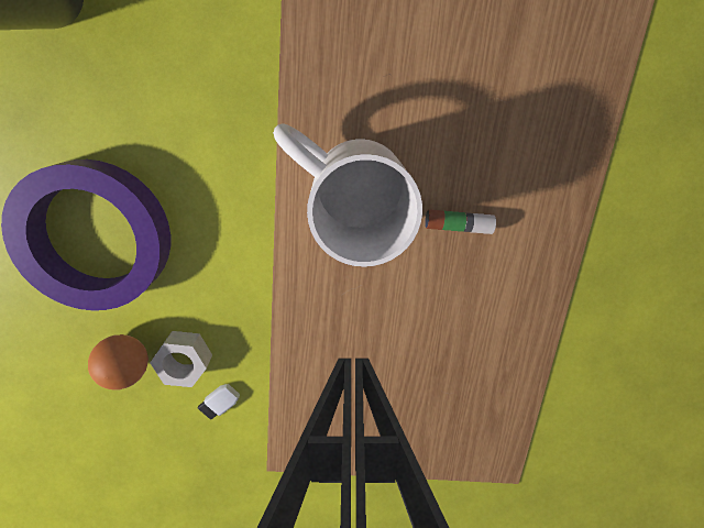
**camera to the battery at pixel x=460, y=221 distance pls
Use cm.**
34.3 cm

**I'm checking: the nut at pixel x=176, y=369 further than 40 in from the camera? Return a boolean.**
false

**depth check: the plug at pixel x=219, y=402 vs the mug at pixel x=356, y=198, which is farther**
the plug

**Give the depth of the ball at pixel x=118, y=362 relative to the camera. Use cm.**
35.3 cm

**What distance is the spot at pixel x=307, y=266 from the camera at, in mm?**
368 mm

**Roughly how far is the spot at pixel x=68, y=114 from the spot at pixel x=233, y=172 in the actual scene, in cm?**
11.7 cm

